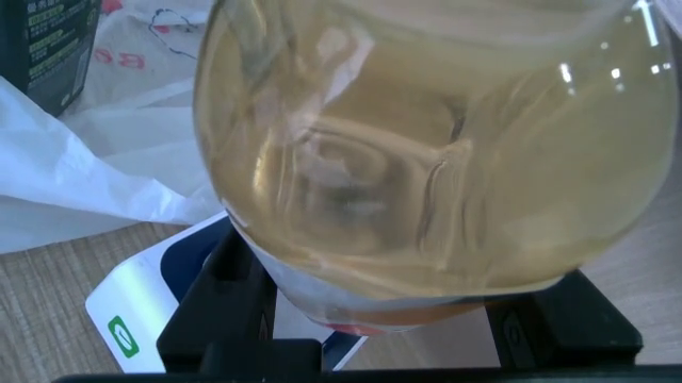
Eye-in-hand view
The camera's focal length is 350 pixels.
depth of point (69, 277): 16.1 cm.
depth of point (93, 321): 15.9 cm.
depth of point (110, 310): 14.4 cm.
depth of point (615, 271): 33.5 cm.
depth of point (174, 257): 14.5 cm.
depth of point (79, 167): 13.9 cm.
